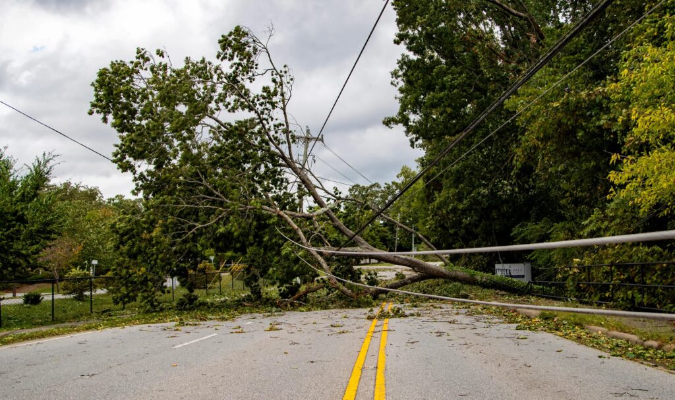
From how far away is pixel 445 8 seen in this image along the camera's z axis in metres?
23.4

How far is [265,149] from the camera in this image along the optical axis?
19.8m

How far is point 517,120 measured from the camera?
61.2 ft

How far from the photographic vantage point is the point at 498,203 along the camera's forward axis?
28.0 meters

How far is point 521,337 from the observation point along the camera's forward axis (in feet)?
32.0

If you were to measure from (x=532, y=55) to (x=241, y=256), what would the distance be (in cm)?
1525

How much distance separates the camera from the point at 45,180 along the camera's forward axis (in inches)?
782

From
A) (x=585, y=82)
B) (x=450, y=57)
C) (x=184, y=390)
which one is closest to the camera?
(x=184, y=390)

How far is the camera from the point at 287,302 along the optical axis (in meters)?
18.3

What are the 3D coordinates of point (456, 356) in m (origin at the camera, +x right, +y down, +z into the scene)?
(1.83, 2.42, 7.67)

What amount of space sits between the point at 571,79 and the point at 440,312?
29.3 ft

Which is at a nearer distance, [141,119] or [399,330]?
[399,330]

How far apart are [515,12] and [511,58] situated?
316 centimetres

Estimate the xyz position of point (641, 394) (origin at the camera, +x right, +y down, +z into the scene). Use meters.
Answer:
(3.21, 2.06, 5.27)

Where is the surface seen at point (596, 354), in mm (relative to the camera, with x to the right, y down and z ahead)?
(3995, 2392, 7691)

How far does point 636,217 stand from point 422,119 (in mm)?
13382

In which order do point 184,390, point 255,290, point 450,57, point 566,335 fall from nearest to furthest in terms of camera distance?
point 184,390 < point 566,335 < point 255,290 < point 450,57

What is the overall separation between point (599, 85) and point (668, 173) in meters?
6.31

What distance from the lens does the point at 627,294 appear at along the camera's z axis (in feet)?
41.5

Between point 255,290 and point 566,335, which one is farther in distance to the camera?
point 255,290

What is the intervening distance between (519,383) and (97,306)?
2092 centimetres

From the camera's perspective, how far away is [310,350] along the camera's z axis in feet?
27.8
